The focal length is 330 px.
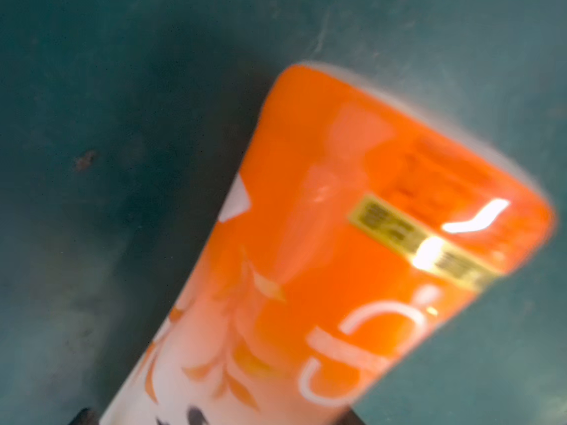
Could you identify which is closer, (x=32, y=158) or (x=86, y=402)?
(x=32, y=158)

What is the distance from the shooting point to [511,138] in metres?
0.128

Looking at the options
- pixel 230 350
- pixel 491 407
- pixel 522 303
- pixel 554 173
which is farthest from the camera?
pixel 491 407

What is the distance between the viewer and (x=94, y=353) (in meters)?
0.115

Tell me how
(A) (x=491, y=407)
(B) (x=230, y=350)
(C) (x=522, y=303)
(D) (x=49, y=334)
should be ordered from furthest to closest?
(A) (x=491, y=407), (C) (x=522, y=303), (D) (x=49, y=334), (B) (x=230, y=350)

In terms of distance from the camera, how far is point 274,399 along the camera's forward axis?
81 millimetres

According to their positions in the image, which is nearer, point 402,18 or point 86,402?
point 402,18

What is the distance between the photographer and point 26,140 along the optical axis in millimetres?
79

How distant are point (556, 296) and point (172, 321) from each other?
6.69 inches

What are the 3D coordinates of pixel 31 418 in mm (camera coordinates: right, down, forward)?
(-103, 79, 118)

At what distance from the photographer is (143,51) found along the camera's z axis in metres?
0.081

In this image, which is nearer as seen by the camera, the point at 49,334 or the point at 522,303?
the point at 49,334

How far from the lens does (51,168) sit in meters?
0.084

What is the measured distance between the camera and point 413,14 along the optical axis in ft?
0.331

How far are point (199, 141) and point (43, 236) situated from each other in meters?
0.056

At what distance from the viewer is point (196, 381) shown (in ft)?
0.268

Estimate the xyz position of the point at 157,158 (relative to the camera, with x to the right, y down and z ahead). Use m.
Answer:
(-0.038, -0.015, 0.094)

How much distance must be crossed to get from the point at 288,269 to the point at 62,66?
0.074 m

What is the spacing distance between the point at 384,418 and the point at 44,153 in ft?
0.630

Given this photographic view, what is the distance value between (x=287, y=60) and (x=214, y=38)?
0.83 inches

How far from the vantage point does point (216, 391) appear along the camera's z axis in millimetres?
81

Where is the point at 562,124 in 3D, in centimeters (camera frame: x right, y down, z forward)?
(8.9, -2.7, 13.1)

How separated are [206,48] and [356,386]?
3.43 inches
